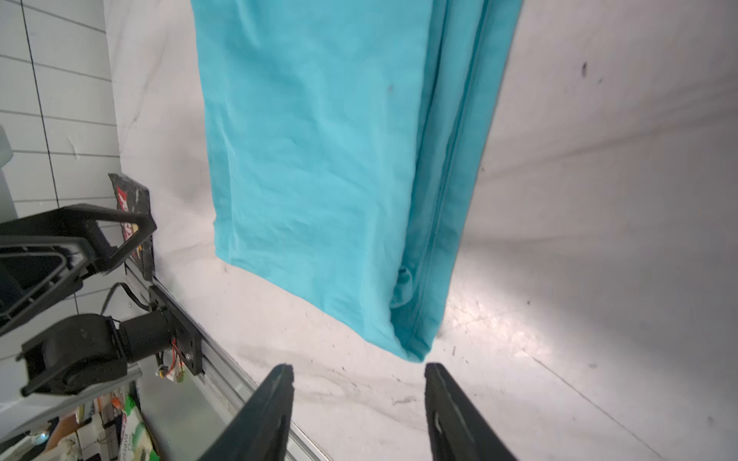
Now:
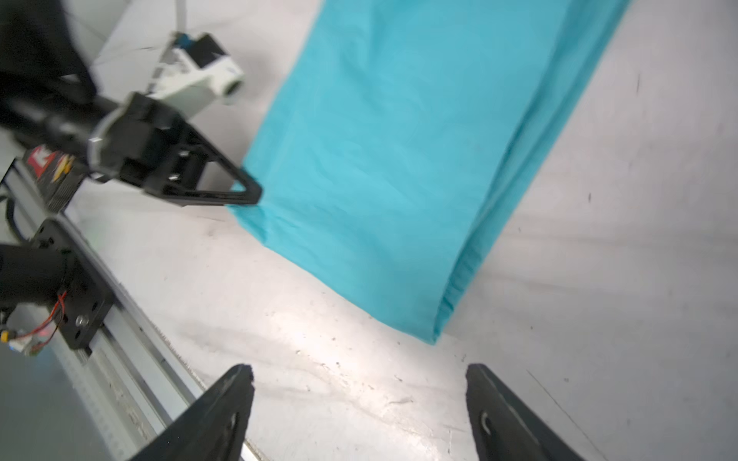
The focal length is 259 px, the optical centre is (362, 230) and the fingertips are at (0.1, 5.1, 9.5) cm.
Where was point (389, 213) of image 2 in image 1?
[343, 209]
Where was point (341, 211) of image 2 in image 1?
[300, 223]
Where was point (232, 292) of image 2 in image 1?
[255, 317]
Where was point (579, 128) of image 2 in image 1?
out of view
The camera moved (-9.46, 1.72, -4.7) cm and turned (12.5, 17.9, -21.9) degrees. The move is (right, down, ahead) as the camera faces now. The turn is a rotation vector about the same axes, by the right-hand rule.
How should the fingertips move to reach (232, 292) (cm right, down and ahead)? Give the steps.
In image 1: (255, 317)
Lens distortion: small
Without the rotation = (255, 317) rotated by (-12.5, -17.9, 21.9) degrees = (75, 332)
Shift in x = 75 − 232 = -157 px
Pixels from centre = 75 − 362 = -287 px
Depth = (focal length × move right − pixels from centre × move ahead) / shift = (259 × (-9.46) − (-287) × (-4.7)) / (-157) = (-2450.14 − 1348.9) / (-157) = -3799.04 / (-157) = 24.2 cm
Right of the camera ≈ -12.1 cm
Down from the camera ≈ 5.5 cm
Offset = (right, down, depth) − fingertips = (-12.1, 5.5, 24.2) − (0.1, 5.1, 9.5) = (-12.2, 0.4, 14.7) cm
Is that point where the fingertips would close? no
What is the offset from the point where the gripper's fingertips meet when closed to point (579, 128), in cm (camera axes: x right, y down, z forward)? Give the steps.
In image 1: out of view, so can't triangulate
Depth ≈ 19.0 cm
Right of the camera ≈ 16.0 cm
Down from the camera ≈ -7.0 cm
Offset = (right, down, depth) − fingertips = (16.0, -7.0, 19.0) − (0.1, 5.1, 9.5) = (15.9, -12.1, 9.5) cm
Is that point where the fingertips would close? no
